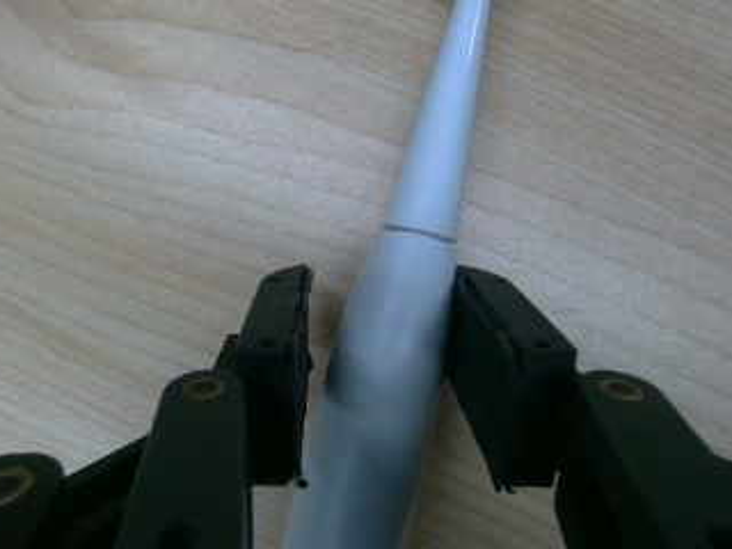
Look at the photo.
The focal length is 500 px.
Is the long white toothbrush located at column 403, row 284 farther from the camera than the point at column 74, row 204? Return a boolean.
false

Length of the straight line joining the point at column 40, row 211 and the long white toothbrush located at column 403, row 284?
0.094 meters

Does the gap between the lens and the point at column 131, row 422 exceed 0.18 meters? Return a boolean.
false

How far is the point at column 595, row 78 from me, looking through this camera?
0.114 meters

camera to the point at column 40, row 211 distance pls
0.118 meters

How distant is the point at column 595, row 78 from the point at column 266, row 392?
0.099 meters

